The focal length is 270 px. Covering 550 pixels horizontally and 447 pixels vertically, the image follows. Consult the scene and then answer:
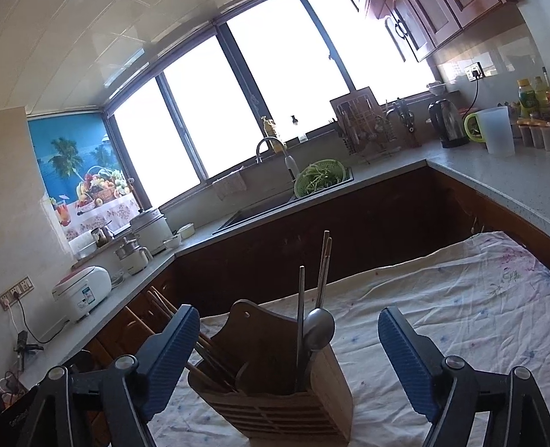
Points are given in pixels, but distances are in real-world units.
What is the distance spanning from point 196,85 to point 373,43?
1.383 m

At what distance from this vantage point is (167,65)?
1805 millimetres

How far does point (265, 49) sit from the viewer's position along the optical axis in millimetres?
1661

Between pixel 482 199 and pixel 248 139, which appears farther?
pixel 248 139

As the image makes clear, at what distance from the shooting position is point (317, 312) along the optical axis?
0.206 metres

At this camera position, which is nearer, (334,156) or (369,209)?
(369,209)

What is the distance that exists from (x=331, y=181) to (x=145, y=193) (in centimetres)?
175.6

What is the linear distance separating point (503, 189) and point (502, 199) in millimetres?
33

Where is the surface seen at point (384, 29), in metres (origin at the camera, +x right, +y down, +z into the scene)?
(0.684, -1.277, 1.276)

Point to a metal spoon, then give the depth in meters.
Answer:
(318, 324), 0.199 meters

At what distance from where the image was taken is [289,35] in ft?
5.190

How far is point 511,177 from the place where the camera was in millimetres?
468

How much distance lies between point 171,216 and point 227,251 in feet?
3.117

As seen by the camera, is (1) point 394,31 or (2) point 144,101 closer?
(1) point 394,31

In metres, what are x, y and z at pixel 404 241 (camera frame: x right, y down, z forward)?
(0.608, 0.082, 1.146)

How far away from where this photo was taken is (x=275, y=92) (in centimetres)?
175.2

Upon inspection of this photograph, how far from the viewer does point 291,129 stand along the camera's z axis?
173.6cm

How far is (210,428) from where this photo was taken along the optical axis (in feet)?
0.992
